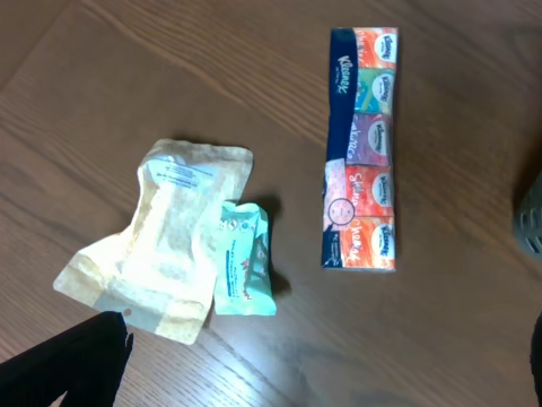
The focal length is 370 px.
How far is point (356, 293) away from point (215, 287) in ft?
0.528

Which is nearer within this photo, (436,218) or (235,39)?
(436,218)

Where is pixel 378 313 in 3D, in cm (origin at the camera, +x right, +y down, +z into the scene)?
(12.2, 12.4, 40.5)

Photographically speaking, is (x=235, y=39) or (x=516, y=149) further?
(x=235, y=39)

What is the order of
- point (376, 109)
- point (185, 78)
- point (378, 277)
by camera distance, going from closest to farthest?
point (376, 109), point (378, 277), point (185, 78)

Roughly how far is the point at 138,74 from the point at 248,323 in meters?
0.346

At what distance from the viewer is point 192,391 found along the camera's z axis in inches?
16.50

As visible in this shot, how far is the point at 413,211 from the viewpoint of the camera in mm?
417

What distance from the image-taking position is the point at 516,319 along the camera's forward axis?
0.384 metres

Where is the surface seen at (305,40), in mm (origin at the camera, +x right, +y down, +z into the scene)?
(45, -210, 469)

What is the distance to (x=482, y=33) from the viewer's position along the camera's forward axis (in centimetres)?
44.1

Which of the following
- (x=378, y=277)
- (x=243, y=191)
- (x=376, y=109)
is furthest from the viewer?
(x=243, y=191)

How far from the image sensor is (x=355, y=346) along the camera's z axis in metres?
0.403

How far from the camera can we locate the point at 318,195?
435 mm

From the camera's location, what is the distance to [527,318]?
0.383m

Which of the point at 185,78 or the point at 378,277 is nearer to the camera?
the point at 378,277

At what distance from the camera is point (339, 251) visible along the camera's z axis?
0.365 metres

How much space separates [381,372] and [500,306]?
0.502ft

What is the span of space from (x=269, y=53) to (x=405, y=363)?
407mm

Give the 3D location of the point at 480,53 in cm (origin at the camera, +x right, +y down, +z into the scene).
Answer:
(26.2, -18.8, 43.7)

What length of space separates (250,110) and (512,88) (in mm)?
324

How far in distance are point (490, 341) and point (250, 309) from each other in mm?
267

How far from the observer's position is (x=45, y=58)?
1.680 feet
